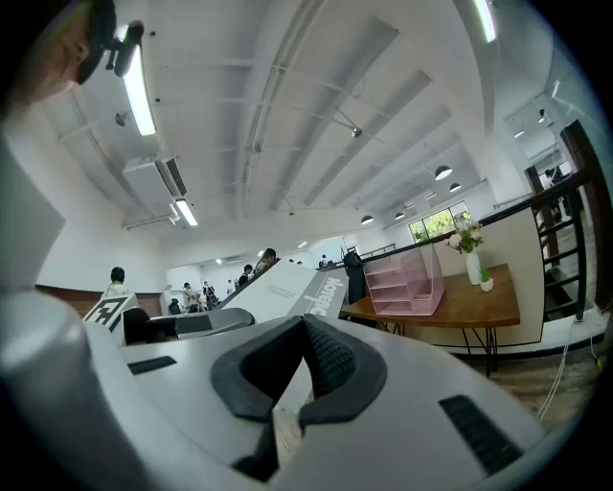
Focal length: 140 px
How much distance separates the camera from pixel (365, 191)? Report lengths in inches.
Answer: Approximately 211.1in
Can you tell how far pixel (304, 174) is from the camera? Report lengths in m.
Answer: Approximately 4.057m
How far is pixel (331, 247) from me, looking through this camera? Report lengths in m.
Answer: Approximately 6.202m
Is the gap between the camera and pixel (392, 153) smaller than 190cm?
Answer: No
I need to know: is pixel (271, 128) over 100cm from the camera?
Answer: Yes
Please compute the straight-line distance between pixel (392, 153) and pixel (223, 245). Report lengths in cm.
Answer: Approximately 631.8cm
